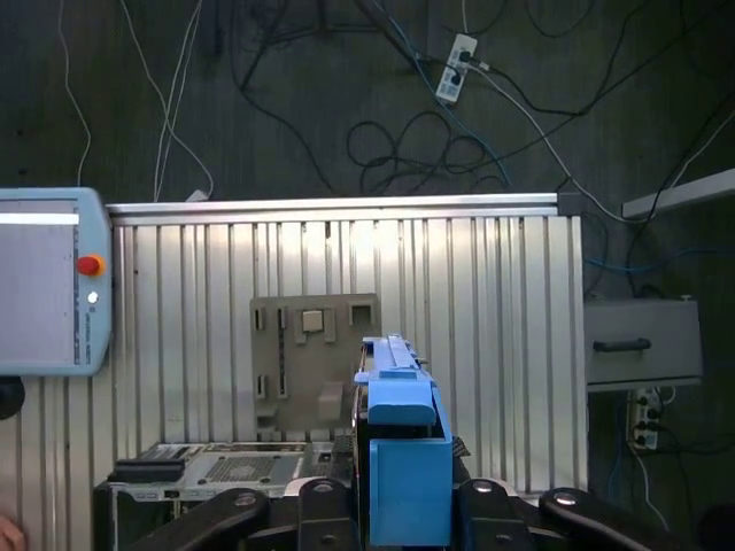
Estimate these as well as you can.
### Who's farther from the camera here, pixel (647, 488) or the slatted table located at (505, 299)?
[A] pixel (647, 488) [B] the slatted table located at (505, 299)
[A] pixel (647, 488)

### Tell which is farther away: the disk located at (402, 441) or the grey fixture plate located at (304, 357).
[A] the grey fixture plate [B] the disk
[A] the grey fixture plate

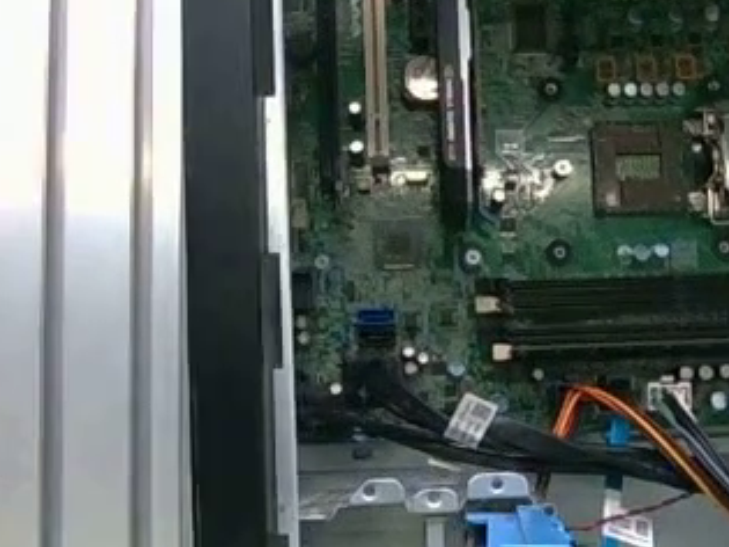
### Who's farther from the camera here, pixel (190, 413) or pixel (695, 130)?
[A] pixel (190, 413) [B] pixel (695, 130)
[B] pixel (695, 130)

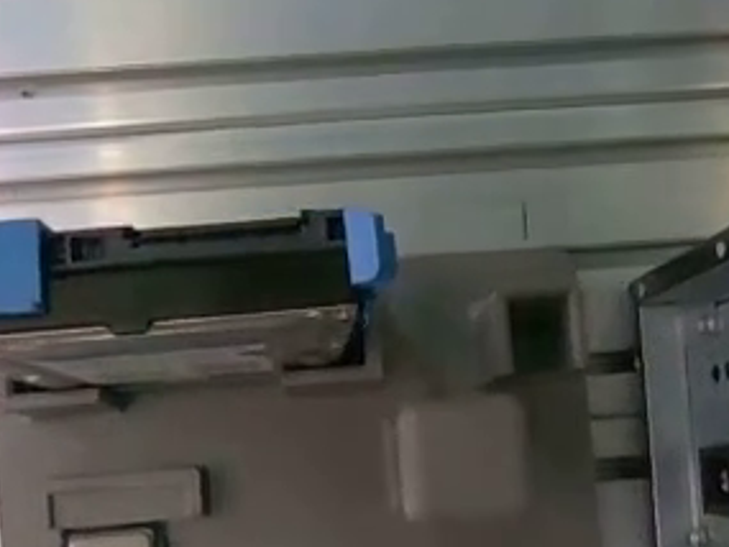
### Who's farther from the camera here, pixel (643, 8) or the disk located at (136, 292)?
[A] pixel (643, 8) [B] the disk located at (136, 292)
[A] pixel (643, 8)

